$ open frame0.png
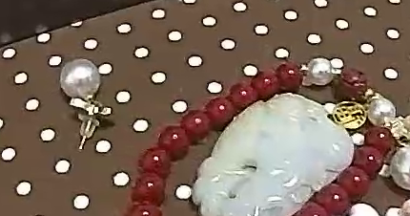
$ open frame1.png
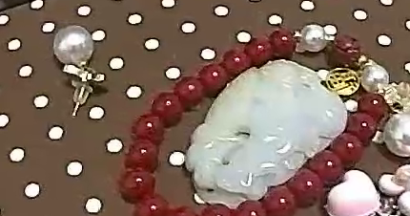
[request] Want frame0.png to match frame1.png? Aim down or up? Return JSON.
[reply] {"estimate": "down"}
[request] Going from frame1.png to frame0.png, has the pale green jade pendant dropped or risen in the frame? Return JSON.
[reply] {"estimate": "dropped"}
